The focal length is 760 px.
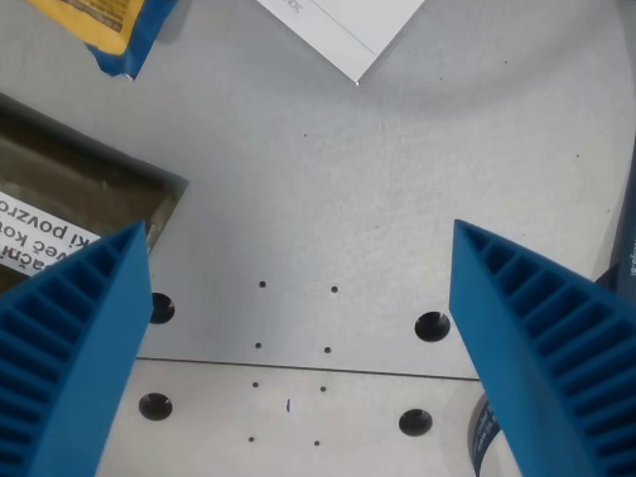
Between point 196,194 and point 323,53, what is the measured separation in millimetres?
89

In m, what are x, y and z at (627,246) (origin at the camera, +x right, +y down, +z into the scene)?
(0.147, 0.004, 0.368)

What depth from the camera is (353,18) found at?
0.324 meters

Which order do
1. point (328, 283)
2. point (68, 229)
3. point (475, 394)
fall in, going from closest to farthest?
point (68, 229)
point (328, 283)
point (475, 394)

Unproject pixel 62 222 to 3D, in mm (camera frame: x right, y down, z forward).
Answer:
(-119, -7, 354)

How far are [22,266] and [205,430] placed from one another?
13.1 cm

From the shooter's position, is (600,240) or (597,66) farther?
(600,240)

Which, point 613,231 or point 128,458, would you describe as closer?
point 613,231

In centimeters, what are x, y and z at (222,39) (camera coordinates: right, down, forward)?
(-4.1, -8.6, 32.7)

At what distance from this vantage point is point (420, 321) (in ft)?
1.289

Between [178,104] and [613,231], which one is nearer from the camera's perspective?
[178,104]

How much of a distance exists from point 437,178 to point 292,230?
7.3 cm

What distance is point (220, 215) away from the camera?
0.362m

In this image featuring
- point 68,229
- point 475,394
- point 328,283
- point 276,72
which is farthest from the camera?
point 475,394

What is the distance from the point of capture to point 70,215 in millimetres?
352

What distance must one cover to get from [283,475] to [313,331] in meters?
0.095

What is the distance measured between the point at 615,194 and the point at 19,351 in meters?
0.316

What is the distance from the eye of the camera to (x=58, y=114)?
1.113ft

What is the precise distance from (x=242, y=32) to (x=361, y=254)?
0.120m

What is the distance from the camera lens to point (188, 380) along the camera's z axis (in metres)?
0.402

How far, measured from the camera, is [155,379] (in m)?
0.401

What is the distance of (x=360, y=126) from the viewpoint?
345 millimetres

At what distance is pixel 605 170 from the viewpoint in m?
0.358
